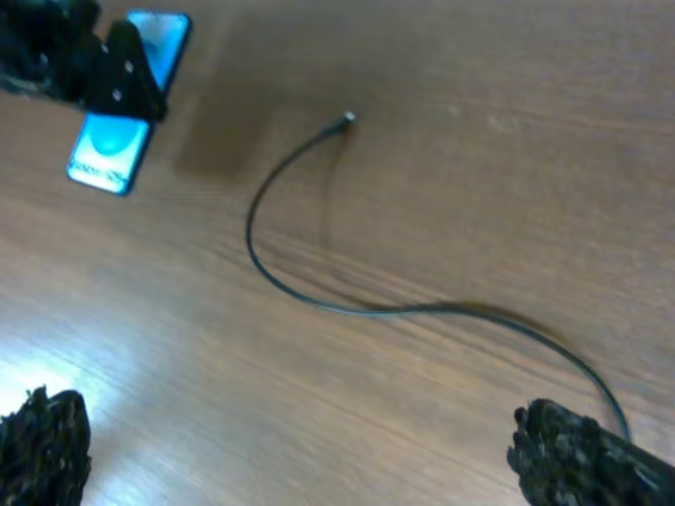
1. Would you say pixel (152, 277) or pixel (252, 408) is farther from the camera?
[A] pixel (252, 408)
[B] pixel (152, 277)
B
2. Would you say pixel (512, 305) or pixel (408, 59) is farther from the camera?
[A] pixel (408, 59)
[B] pixel (512, 305)
A
3. Would you say pixel (401, 305) or pixel (28, 387) is farther from the camera?
[A] pixel (401, 305)
[B] pixel (28, 387)
B
4. Give me the depth of pixel (138, 425).
[A] 37.7 cm
[B] 77.9 cm
A
